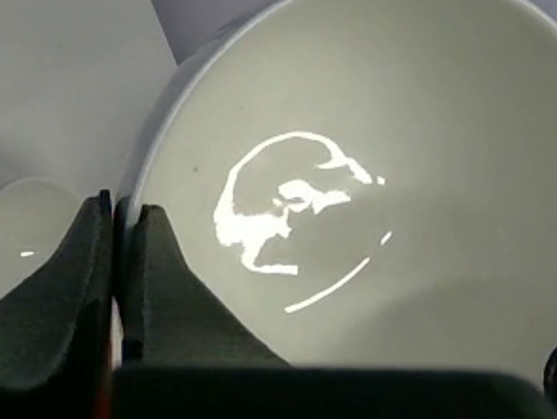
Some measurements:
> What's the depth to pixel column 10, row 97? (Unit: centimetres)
49.6 centimetres
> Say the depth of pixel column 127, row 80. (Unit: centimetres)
61.7 centimetres
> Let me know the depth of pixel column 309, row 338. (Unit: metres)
0.196 metres
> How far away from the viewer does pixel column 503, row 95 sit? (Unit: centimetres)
17.6 centimetres
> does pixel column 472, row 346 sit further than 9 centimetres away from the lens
Yes
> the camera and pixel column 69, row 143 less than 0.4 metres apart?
No
